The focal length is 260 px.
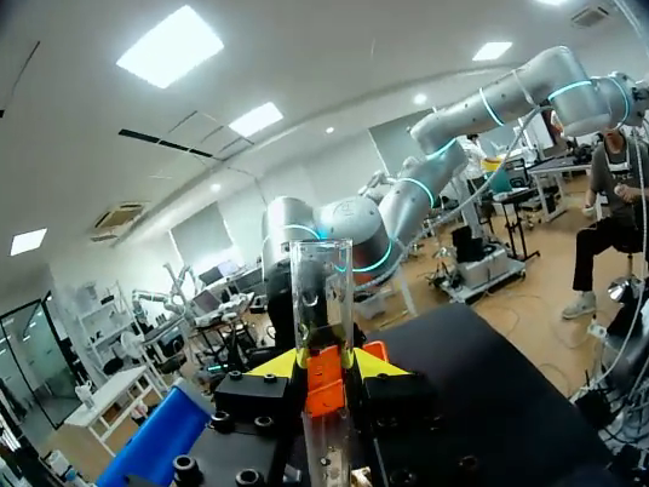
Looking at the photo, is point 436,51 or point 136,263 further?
point 136,263

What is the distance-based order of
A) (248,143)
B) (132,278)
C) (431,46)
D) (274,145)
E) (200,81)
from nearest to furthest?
(200,81)
(431,46)
(248,143)
(274,145)
(132,278)

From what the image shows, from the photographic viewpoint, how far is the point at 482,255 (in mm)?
1947

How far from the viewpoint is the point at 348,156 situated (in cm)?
505.5

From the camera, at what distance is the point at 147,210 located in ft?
12.235

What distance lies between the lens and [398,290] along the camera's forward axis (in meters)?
2.952

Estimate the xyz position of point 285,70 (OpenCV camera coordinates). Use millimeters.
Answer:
(-382, -1699, 2089)

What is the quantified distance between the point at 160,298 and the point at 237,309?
1.136 m

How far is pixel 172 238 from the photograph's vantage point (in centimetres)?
574.5

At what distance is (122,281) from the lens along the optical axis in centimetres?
400.2

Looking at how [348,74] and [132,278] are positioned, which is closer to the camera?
[348,74]

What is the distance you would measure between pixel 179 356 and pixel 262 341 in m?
1.220

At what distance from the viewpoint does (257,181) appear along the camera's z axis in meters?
5.255

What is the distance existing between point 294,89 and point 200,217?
4069 mm

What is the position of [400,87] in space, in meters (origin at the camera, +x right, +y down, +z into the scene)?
(1.151, -2.397, 3.297)

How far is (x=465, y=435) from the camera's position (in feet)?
0.925

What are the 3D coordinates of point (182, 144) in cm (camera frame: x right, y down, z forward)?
(-164.3, -116.4, 249.9)

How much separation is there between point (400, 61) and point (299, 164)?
3.052m

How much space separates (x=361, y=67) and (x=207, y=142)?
6.818ft

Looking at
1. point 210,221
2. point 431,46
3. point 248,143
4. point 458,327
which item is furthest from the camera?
point 210,221

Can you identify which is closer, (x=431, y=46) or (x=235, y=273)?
(x=431, y=46)

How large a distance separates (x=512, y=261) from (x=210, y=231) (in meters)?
5.688

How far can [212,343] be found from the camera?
103.27 inches
